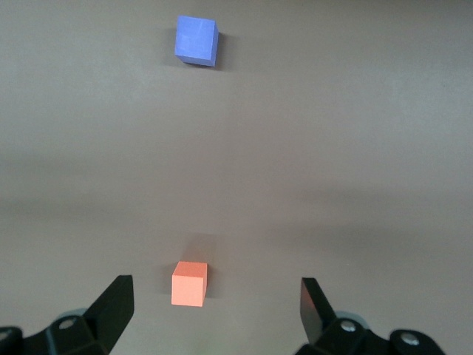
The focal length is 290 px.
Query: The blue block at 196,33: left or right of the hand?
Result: left
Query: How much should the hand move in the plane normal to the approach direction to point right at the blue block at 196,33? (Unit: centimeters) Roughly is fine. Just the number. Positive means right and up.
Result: (-5, 25)
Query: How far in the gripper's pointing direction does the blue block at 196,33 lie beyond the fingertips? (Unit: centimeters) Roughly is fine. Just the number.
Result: 32
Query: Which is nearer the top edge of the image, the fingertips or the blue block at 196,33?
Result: the blue block at 196,33
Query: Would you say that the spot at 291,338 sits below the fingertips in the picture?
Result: yes
